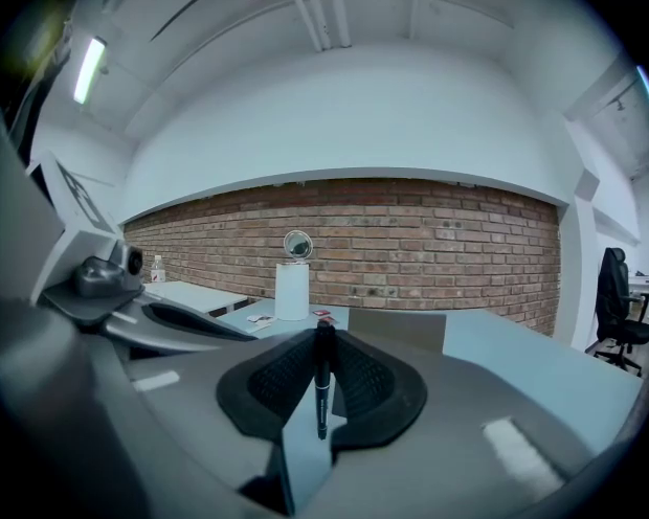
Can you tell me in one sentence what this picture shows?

A wide-angle view from a gripper holding a dark pen over a pale table, with a white cylinder and a round mirror-like object in front of a brick wall, and a black office chair off to the right.

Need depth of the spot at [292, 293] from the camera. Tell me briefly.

About 57.0 centimetres.

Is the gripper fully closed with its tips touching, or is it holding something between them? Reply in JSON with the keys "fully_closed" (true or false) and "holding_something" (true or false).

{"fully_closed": false, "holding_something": true}

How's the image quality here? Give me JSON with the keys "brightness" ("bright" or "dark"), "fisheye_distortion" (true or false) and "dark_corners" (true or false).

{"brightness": "bright", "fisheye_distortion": true, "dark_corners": true}

